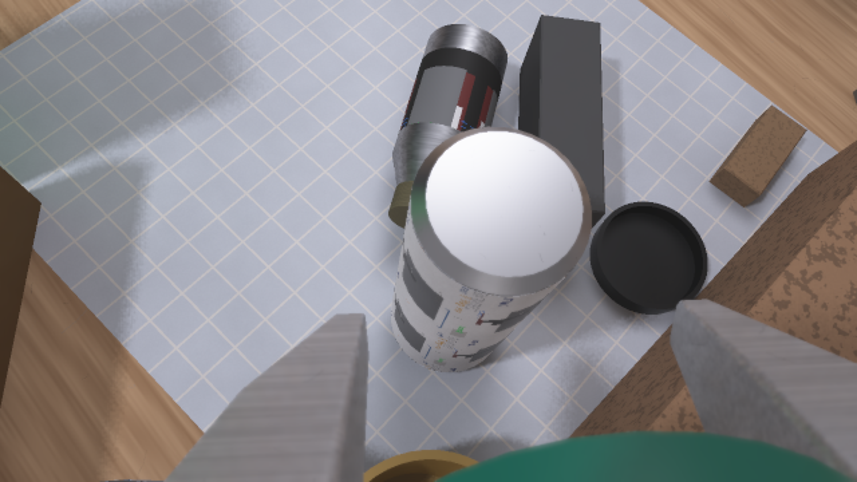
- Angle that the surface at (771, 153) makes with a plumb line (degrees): 90
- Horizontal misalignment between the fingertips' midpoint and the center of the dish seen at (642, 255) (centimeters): 13.3
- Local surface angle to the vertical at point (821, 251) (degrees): 90
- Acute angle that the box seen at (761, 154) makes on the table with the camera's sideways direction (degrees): 50
